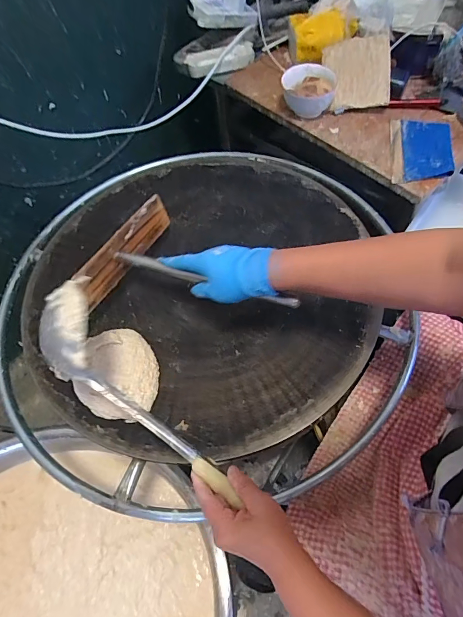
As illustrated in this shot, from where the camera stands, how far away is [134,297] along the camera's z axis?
648mm

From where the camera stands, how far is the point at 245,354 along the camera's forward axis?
0.559 metres

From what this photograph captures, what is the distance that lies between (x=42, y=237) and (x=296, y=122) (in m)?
0.584

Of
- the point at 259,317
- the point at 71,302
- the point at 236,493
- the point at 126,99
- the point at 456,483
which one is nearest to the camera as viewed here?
the point at 456,483

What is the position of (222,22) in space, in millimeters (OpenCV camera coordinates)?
(-5, -742, 1093)

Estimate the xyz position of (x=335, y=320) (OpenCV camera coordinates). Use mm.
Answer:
(168, 24, 560)

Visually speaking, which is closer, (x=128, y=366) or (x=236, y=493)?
(x=236, y=493)

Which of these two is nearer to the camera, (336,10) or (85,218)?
(85,218)

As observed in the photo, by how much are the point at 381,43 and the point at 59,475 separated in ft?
3.421

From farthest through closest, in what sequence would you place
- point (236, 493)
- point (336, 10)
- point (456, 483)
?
point (336, 10) → point (236, 493) → point (456, 483)

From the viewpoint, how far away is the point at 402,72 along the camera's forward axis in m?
0.849

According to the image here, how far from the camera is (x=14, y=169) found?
1.018 metres

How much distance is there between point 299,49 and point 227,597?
1.143 m

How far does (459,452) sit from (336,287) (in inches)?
8.64

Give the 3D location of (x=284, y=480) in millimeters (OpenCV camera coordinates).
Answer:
(149, 474, 940)

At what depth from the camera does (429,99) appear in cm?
82.9

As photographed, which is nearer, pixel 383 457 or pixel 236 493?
pixel 236 493

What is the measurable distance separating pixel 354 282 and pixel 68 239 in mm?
540

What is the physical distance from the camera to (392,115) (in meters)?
0.831

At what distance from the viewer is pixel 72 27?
1.010 meters

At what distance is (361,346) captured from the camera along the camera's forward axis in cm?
53.6

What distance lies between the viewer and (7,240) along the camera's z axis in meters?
1.115

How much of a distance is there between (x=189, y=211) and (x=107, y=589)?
0.674 m
